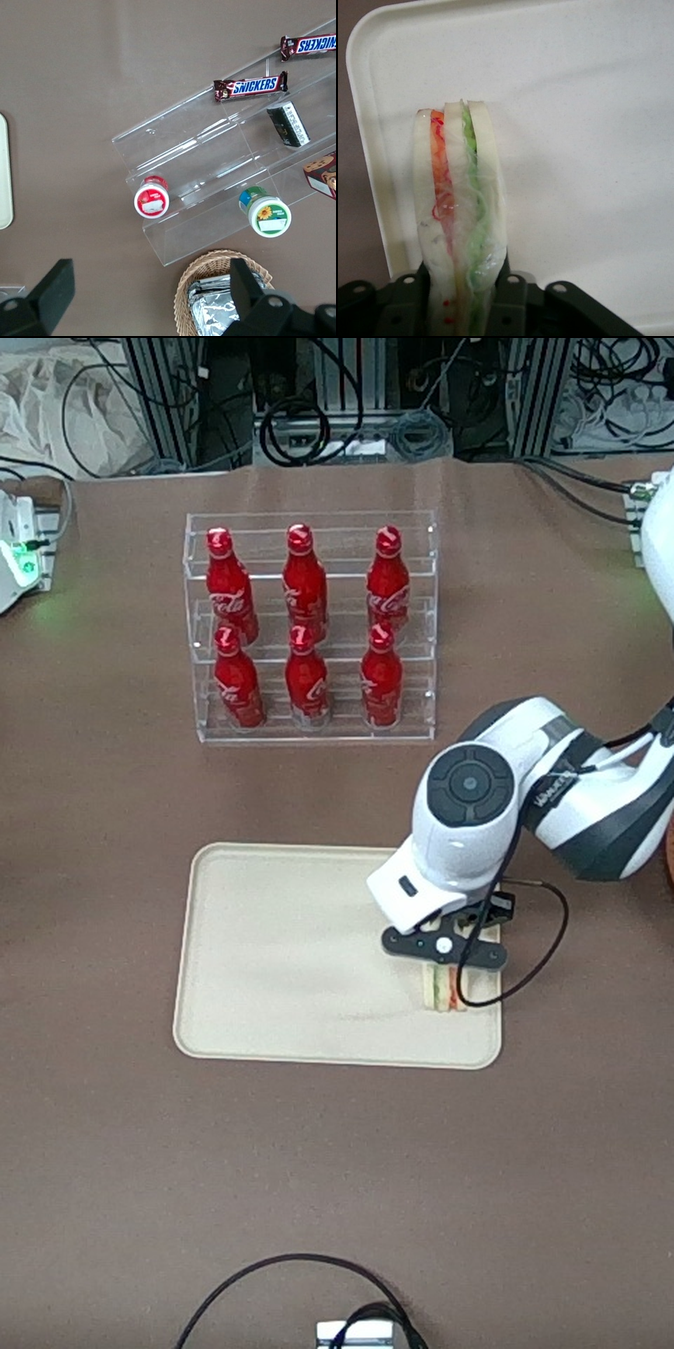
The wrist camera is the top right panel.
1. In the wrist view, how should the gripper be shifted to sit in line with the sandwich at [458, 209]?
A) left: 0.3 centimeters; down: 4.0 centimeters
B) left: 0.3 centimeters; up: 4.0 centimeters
B
